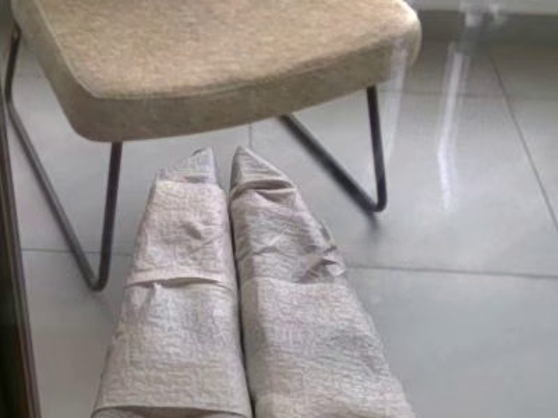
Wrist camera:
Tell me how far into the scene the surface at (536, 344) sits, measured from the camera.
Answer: 59.9 in.
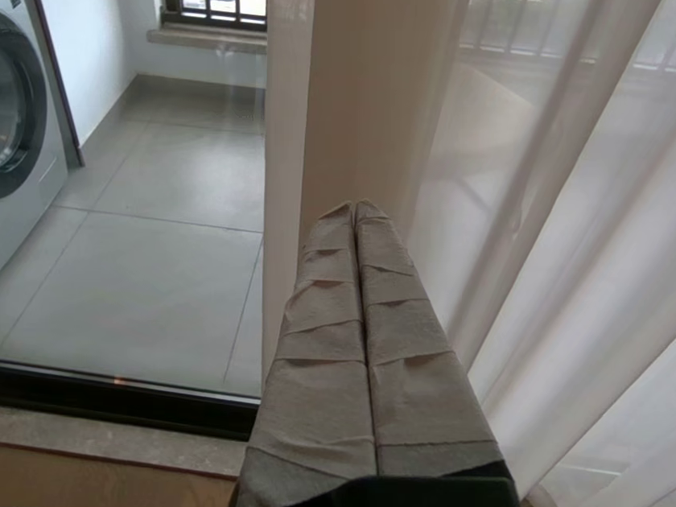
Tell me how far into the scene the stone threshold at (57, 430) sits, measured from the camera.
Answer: 43.3 in.
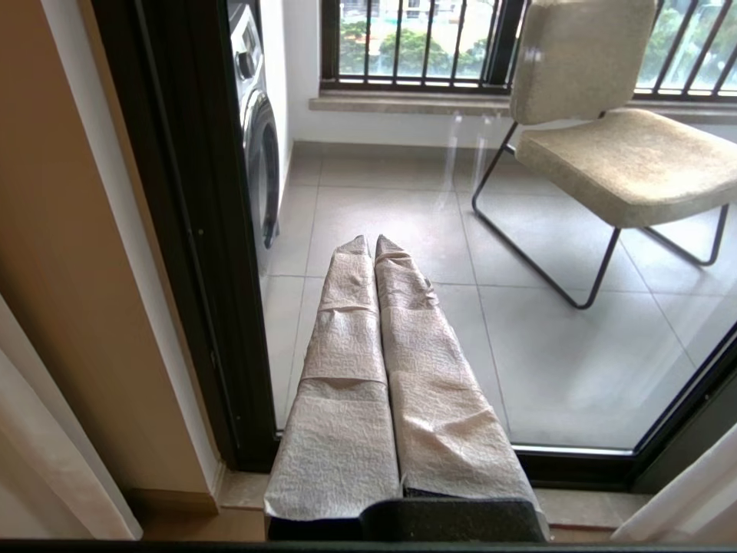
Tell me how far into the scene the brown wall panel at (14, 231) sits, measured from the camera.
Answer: 22.3 in.
